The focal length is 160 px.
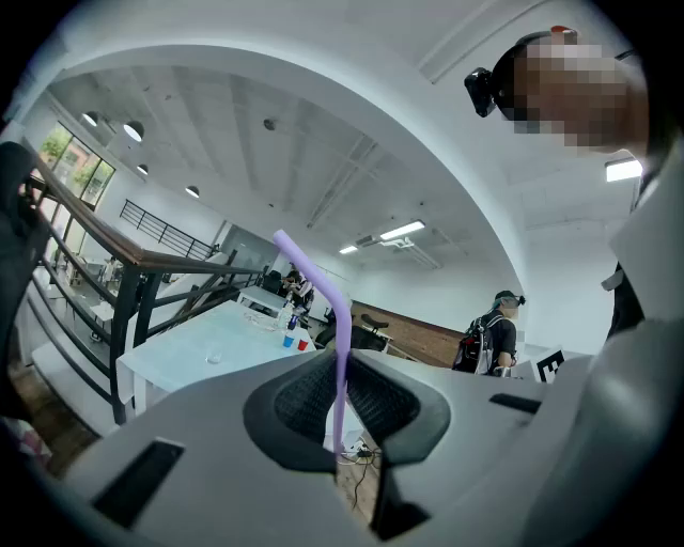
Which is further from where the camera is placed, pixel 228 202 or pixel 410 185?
pixel 228 202

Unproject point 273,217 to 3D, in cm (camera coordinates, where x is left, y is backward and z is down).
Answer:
(270.0, -593.1, -211.0)

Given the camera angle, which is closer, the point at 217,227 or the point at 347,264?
the point at 217,227

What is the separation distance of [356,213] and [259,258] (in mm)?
4260

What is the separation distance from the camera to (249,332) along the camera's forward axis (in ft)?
3.015

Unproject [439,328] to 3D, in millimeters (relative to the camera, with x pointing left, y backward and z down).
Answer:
(-2225, -3217, 1313)

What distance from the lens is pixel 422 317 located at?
12.203ft

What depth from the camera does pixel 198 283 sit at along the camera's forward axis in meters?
3.761

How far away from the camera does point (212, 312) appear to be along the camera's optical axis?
2.967 ft

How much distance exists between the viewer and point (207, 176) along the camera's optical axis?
4.602 metres

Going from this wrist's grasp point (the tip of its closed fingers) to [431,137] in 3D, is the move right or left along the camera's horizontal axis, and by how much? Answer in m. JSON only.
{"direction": "right", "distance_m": 0.613}

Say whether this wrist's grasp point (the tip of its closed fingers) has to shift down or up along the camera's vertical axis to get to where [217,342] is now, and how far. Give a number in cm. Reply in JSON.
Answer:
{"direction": "down", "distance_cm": 29.3}

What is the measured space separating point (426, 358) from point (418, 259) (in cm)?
238.9

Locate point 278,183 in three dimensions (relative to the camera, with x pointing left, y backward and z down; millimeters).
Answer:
(1973, -4511, -2745)

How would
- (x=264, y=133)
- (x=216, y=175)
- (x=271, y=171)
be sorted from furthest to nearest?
(x=216, y=175) → (x=271, y=171) → (x=264, y=133)

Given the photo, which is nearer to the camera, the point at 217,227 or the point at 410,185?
the point at 410,185

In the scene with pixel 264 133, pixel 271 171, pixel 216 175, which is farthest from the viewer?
pixel 216 175

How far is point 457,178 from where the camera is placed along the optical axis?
90.0cm

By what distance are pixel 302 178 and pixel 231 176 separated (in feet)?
10.685

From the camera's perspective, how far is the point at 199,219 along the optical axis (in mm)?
4740

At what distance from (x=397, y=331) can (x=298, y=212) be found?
5441mm

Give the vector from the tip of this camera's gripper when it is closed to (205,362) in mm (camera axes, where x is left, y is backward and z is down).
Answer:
(520, -343, 295)

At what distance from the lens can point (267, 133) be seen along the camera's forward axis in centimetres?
266.5

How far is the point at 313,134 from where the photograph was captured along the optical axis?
245.7 cm

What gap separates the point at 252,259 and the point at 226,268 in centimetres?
516.8

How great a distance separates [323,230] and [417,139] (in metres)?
5.942

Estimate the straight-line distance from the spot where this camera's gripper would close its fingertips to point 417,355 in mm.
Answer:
4057
